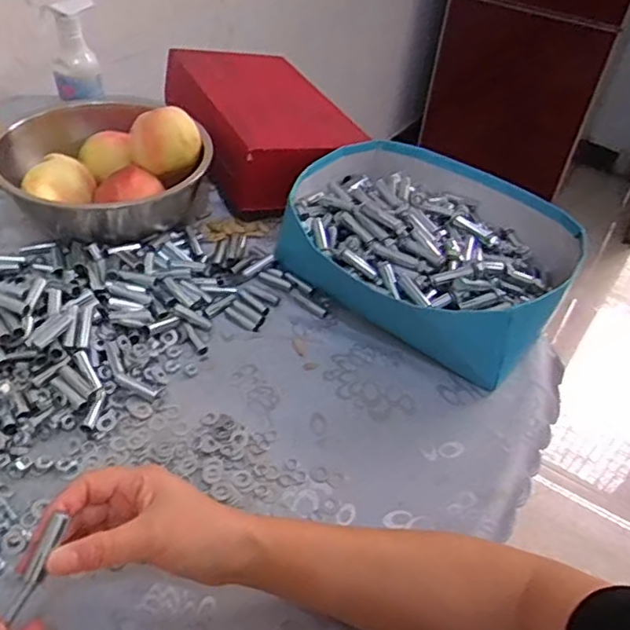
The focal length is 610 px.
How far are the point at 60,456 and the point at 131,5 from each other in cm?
91.9

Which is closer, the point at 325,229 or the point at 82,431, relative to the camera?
the point at 82,431

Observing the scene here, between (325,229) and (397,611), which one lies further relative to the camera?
(325,229)

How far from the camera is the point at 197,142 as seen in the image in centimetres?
69.6

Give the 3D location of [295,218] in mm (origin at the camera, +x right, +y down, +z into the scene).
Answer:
(-19, -97, 611)

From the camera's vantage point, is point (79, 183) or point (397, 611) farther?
point (79, 183)

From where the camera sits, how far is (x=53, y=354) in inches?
20.61

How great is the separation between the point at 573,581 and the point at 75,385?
412mm

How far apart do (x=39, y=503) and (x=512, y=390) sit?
1.407ft

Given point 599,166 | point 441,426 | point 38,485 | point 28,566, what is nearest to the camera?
point 28,566

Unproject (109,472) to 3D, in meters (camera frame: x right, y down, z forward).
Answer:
(-0.127, 0.097, 0.375)

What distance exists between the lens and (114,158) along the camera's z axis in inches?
27.72

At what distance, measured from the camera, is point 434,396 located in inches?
22.80

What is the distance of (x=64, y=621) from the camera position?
405mm

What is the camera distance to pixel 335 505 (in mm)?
487

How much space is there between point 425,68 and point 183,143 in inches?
71.61

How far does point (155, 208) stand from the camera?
0.67m

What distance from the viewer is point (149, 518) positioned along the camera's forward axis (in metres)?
0.36

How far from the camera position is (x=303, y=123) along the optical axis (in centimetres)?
78.7

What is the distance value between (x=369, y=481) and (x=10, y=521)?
0.905ft

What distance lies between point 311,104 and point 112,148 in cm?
27.7

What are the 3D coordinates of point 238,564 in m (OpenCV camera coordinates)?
(-0.047, 0.152, 0.370)

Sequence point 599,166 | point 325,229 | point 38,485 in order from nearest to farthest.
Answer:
point 38,485
point 325,229
point 599,166
